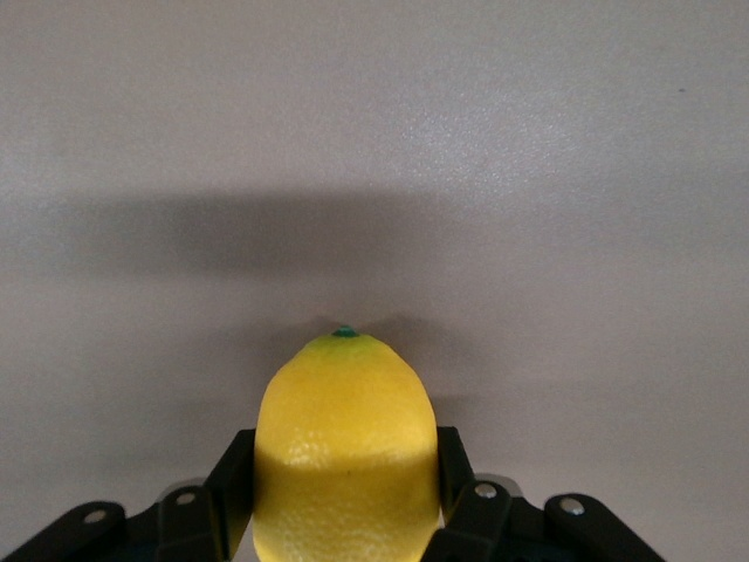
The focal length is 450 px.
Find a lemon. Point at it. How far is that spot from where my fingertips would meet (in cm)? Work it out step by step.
Where the fingertips would meet: pixel (347, 447), depth ≈ 16.4 cm
Lemon: pixel (346, 486), depth ≈ 12.0 cm
Forward = object depth − fingertip depth = 12.0 − 16.4 = -4.4 cm
Right of the fingertips ≈ 0.3 cm
Down from the fingertips ≈ -0.5 cm
Distance = √(forward² + right² + down²) = √((-4.4)² + 0.3² + (-0.5)²) = 4.4 cm
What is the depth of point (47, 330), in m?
0.178
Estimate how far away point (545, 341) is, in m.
0.176
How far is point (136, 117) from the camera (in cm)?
16.1
